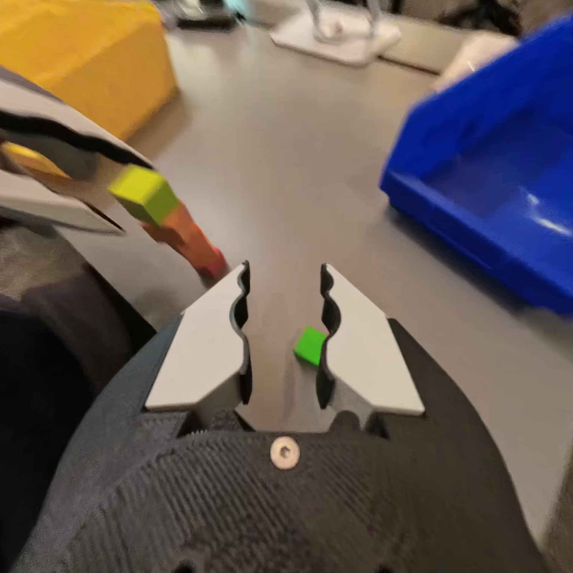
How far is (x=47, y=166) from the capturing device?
332 millimetres

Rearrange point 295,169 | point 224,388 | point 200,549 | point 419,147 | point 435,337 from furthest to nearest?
point 295,169 → point 419,147 → point 435,337 → point 224,388 → point 200,549

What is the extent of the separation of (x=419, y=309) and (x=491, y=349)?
2.62 inches

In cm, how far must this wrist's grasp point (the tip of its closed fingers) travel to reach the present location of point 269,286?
10.7

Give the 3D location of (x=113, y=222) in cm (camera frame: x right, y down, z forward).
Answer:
(-11.8, -4.4, 16.4)

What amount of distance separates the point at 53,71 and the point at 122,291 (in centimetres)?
47.4

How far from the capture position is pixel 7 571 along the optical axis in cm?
16.0

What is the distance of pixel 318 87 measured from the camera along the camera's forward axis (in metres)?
0.42

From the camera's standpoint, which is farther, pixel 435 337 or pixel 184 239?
pixel 435 337

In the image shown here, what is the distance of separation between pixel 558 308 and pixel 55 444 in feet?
1.45

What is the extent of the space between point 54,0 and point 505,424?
0.92m

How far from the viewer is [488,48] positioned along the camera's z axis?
431 mm

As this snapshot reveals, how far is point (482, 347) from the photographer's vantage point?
21.7 centimetres

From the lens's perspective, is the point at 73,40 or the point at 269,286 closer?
the point at 269,286

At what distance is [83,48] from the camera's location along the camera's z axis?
0.45 meters

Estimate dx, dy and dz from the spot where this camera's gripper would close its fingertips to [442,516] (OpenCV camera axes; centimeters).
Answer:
(2.7, 5.4, -11.1)

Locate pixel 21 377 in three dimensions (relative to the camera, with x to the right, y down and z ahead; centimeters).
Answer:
(-24.6, 8.4, 22.3)

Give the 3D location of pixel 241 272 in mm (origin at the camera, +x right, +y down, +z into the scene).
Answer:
(-23, -7, 122)

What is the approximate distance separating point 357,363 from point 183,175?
1.198ft

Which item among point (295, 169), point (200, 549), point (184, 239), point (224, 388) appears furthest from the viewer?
point (295, 169)

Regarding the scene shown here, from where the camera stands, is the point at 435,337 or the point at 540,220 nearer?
the point at 435,337

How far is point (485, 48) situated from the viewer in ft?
1.42

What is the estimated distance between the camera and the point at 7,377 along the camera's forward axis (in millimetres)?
214

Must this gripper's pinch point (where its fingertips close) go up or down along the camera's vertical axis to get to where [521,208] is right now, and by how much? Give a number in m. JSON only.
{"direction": "up", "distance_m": 0.076}

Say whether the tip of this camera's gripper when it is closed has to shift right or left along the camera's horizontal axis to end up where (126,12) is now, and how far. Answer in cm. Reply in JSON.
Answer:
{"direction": "left", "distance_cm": 25.5}

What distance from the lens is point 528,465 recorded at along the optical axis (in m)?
0.18

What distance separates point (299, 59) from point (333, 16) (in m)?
0.18
